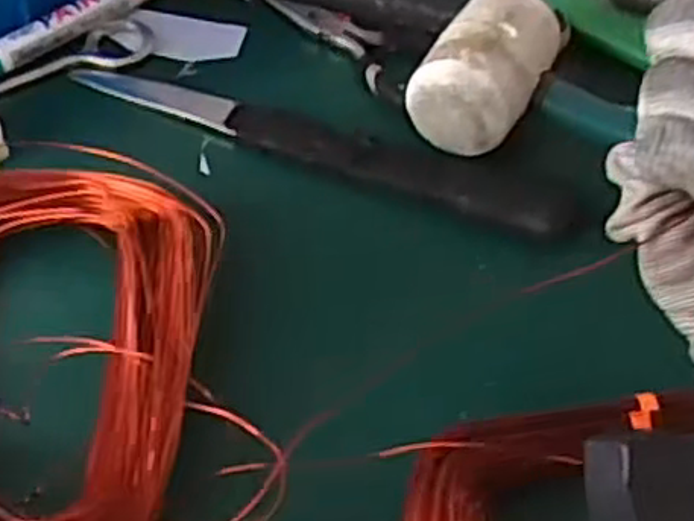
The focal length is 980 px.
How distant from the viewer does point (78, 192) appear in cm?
37.4

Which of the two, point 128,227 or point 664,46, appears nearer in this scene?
point 664,46

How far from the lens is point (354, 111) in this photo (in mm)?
452

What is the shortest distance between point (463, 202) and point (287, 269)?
0.262 feet

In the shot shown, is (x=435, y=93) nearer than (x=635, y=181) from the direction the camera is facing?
No

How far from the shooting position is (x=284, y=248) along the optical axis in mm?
419

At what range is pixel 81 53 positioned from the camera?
0.472 m

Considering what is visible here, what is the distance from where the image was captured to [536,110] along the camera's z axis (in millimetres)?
423

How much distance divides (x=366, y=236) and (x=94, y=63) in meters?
0.163

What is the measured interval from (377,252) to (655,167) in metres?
0.160

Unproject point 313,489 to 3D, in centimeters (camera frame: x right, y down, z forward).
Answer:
(-1.2, 8.1, 34.3)

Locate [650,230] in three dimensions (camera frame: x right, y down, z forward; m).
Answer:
(0.089, -0.009, 0.293)

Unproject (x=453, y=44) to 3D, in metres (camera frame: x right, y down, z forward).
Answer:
(0.044, -0.089, 0.410)

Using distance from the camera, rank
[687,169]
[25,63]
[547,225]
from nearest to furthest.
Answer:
1. [687,169]
2. [547,225]
3. [25,63]

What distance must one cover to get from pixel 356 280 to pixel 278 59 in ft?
0.419

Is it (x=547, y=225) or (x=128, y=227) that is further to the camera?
(x=547, y=225)

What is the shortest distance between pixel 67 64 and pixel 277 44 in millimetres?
102

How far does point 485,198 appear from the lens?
0.420 meters

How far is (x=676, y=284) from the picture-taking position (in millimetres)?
295

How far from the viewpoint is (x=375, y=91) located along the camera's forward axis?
1.507ft

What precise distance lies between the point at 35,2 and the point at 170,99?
0.266ft

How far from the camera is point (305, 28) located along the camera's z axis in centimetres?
48.8

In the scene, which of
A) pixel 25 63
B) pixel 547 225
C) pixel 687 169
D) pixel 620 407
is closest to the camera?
pixel 687 169
